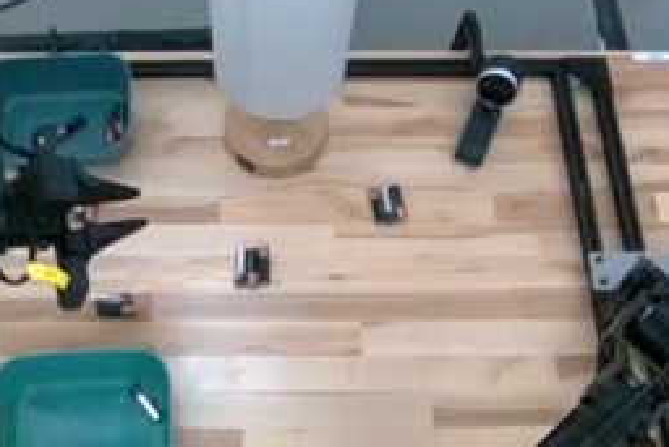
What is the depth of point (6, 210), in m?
0.760
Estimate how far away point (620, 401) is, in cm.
64.2
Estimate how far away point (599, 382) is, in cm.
65.0
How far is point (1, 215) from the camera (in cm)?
75.8
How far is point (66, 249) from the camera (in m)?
0.789
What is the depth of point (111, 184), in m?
0.832
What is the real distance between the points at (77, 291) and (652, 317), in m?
0.486
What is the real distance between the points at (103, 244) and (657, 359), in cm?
50.3
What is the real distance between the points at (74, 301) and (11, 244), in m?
0.080
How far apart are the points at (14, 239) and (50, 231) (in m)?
0.035
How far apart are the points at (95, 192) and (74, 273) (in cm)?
10.7
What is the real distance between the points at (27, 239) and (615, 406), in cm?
52.0
